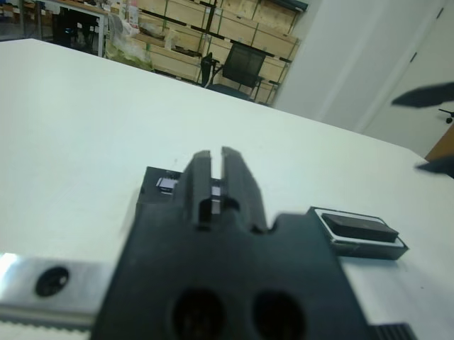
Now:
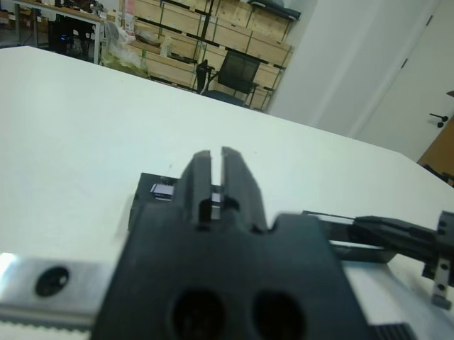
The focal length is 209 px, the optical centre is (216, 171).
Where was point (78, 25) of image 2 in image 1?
[82, 18]
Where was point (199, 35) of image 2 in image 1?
[204, 28]
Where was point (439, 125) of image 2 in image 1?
[448, 121]
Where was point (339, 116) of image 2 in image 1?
[346, 111]
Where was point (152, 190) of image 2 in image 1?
[158, 184]
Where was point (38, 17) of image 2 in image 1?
[42, 10]
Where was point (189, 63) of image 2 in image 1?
[194, 56]
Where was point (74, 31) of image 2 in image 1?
[78, 24]
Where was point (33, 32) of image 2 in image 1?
[38, 26]
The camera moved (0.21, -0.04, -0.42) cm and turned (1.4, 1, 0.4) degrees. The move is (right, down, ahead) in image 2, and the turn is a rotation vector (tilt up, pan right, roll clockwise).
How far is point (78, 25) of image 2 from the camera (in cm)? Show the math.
Match in image 1: (82, 18)
Lens distortion: small
With the camera's turn undone = (82, 18) rotated by (-1.4, -1, -0.4) degrees = (78, 25)
Parallax in x = 78 − 78 = 0 px, too small to triangulate
Estimated depth ≈ 279.4 cm
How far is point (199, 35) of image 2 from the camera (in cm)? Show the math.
Match in image 1: (204, 28)
Lens distortion: small
With the camera's turn undone = (204, 28) rotated by (-1.4, -1, -0.4) degrees = (200, 35)
Parallax in x = 200 − 199 = 1 px, too small to triangulate
Estimated depth ≈ 281.5 cm
